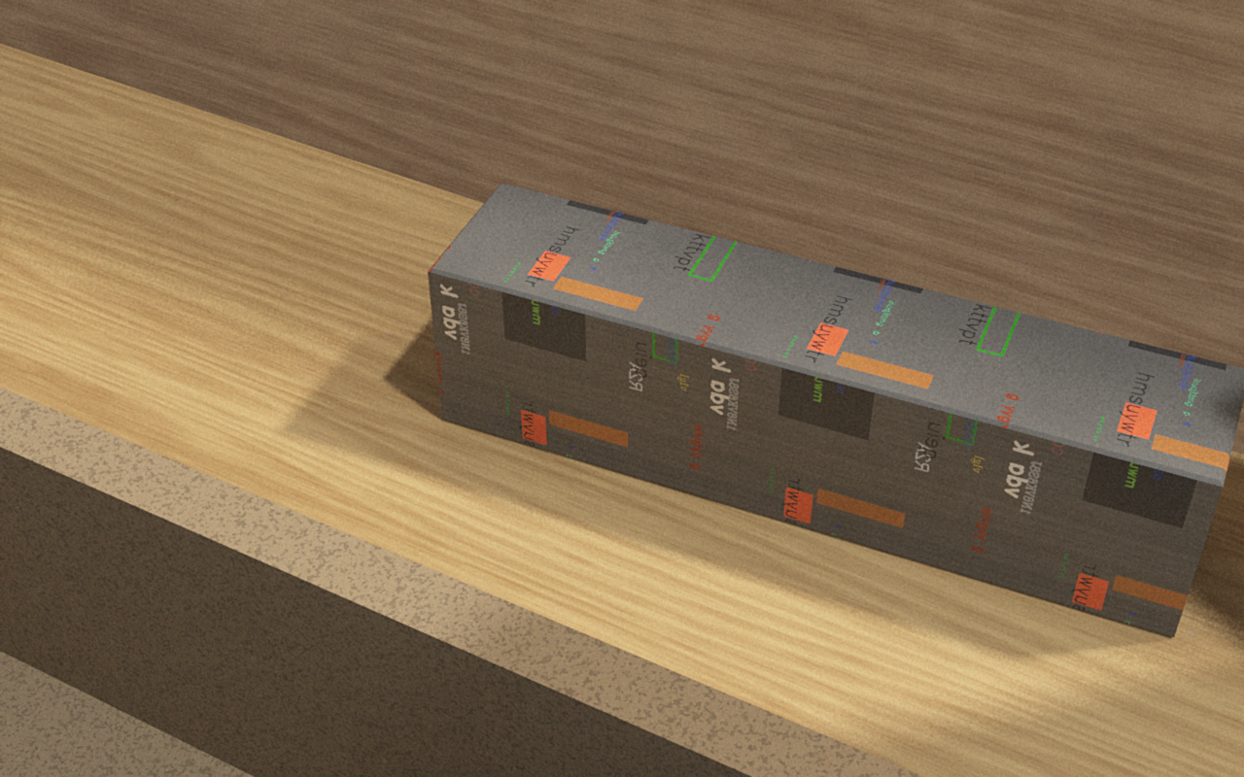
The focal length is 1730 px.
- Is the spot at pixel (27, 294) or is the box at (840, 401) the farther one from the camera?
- The spot at pixel (27, 294)
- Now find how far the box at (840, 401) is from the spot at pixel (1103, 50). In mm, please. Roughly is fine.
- 174 mm
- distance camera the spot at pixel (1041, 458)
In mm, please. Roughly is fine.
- 362 mm
